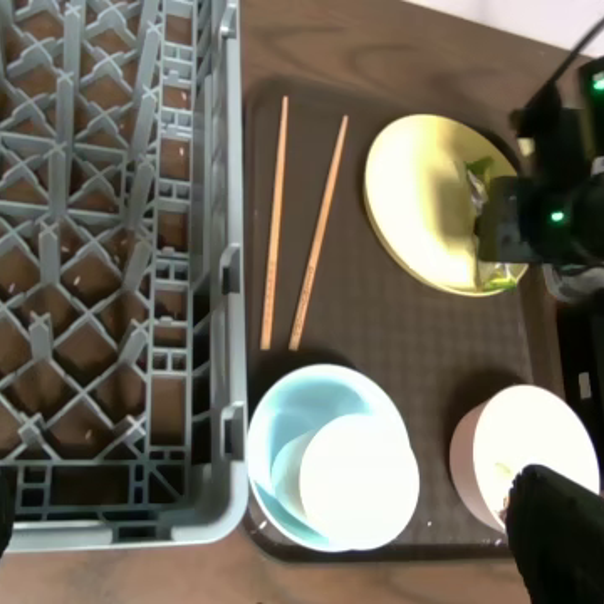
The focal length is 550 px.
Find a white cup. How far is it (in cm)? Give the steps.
Location: (343, 470)
Opposite edges: (322, 428), (379, 546)
Span in the image = √((379 − 322)² + (546 − 428)²) = 131 px
True span ≈ 7.7 cm
Distance = focal length × true span ÷ span in the image = 550 × 7.7 ÷ 131 = 32.3 cm
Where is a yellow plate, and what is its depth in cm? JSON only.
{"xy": [418, 192], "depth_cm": 51.3}
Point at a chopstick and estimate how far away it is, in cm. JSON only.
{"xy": [336, 160], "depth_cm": 49.6}
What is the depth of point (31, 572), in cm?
32.8
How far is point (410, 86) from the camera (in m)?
0.563
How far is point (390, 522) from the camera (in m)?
0.321
